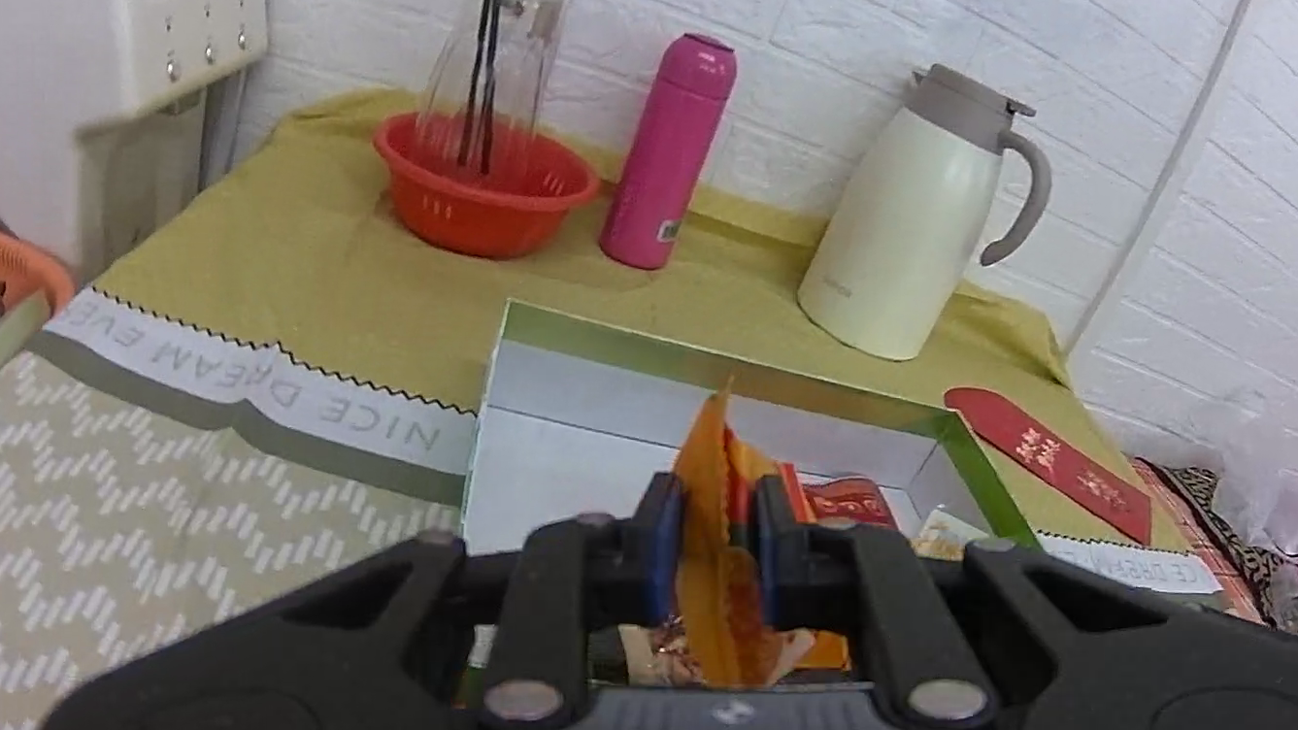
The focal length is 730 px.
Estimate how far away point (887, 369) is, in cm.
63.9
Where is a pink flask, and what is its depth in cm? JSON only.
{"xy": [697, 73], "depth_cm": 55.4}
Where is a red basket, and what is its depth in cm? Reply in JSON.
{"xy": [449, 213], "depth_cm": 48.7}
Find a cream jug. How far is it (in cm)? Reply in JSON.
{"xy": [897, 248], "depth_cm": 61.7}
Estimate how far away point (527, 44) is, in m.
0.489
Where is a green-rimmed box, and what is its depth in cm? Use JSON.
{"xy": [589, 406], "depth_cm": 38.9}
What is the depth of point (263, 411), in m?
0.297
